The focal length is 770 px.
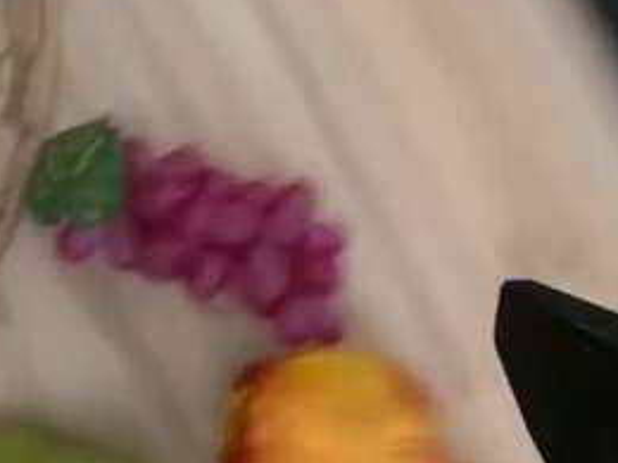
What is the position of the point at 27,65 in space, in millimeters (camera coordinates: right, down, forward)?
(-126, -75, 325)

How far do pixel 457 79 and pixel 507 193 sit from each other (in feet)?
0.19

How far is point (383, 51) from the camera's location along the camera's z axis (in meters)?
0.36

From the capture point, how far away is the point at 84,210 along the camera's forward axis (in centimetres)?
29.5

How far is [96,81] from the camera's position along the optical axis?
338mm

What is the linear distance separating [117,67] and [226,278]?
0.364 feet

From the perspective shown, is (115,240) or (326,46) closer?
(115,240)

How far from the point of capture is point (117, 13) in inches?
13.32

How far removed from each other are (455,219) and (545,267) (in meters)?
0.05

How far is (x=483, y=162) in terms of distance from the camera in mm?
370

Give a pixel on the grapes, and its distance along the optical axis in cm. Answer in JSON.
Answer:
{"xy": [205, 233], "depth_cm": 30.6}

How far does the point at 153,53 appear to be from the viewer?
342mm

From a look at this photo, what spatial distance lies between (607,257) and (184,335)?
0.20 meters

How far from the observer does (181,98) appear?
34.5 cm

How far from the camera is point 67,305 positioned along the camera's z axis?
0.34 m

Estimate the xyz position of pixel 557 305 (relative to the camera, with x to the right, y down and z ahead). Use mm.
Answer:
(30, 9, 103)

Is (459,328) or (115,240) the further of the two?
(459,328)

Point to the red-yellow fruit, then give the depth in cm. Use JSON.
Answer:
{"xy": [333, 440], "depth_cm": 29.8}

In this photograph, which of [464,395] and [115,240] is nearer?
[115,240]
